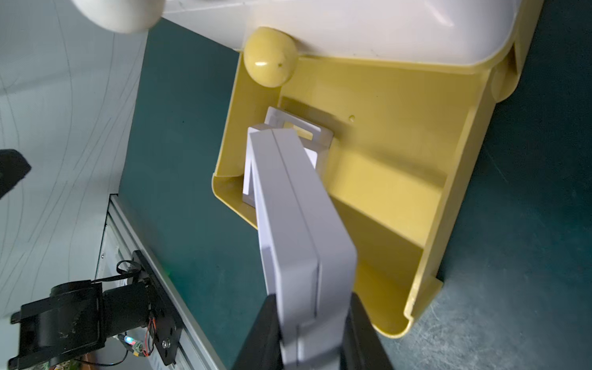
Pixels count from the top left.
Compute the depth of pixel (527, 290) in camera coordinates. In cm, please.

15.5 centimetres.

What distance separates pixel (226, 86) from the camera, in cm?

35.5 centimetres.

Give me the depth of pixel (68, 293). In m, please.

0.364 metres.

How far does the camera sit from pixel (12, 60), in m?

0.461 metres.

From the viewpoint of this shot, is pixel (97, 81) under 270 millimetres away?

No.

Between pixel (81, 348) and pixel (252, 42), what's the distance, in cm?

42.4 centimetres.

